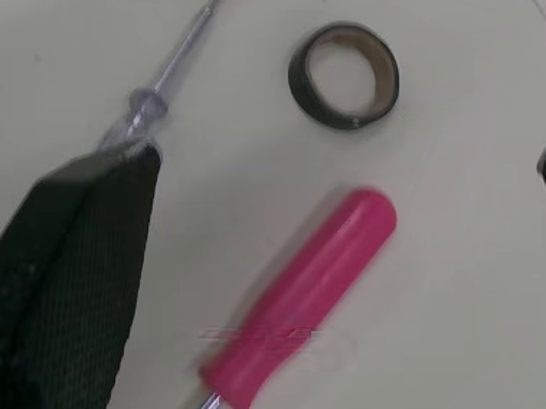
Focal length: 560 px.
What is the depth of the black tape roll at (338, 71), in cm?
22.0
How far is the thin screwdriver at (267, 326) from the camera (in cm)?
17.7
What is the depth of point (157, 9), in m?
0.199
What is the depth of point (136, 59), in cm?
19.3
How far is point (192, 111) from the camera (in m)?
0.197
